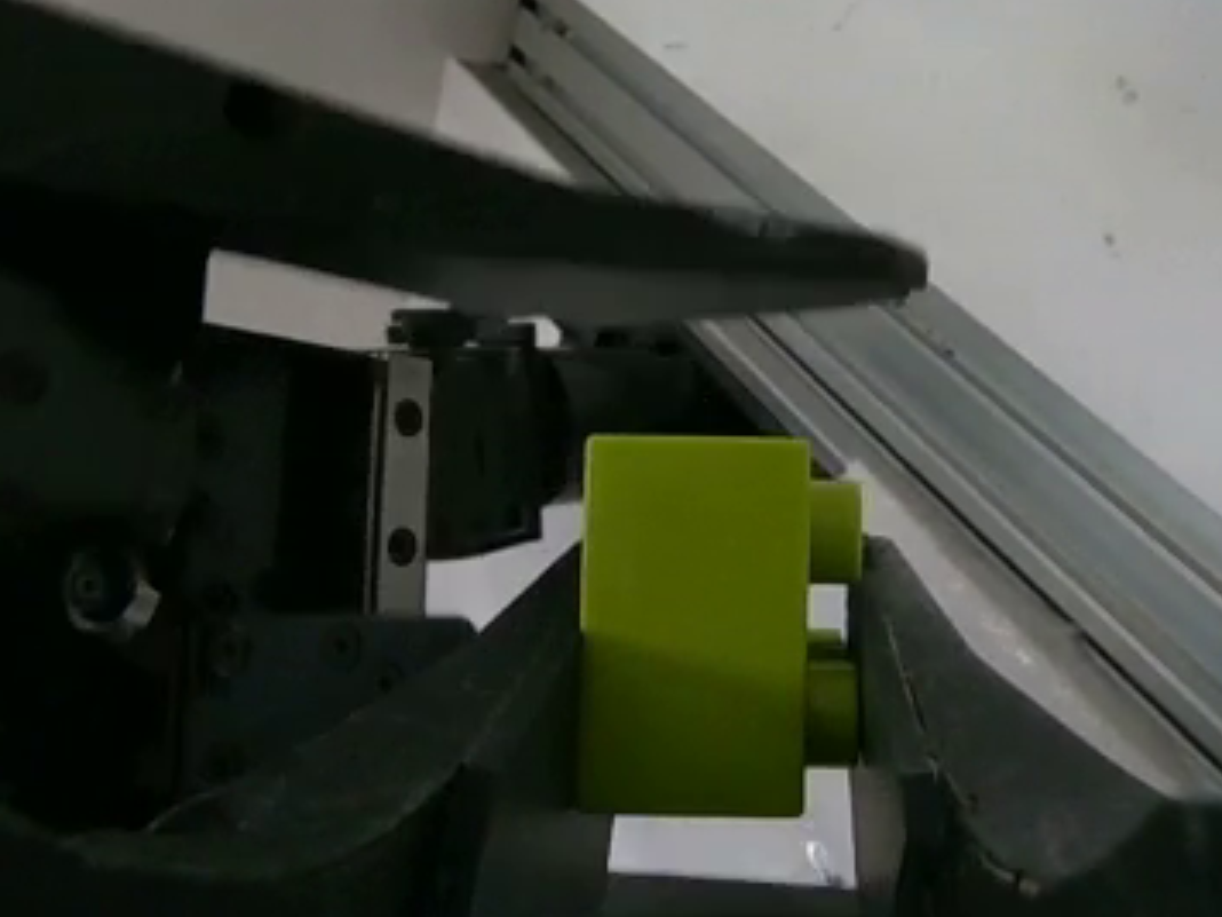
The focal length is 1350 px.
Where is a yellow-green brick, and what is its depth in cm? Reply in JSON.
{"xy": [708, 530], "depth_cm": 11.6}
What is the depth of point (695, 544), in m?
0.116
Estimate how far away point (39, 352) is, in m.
0.155
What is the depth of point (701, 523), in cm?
11.6
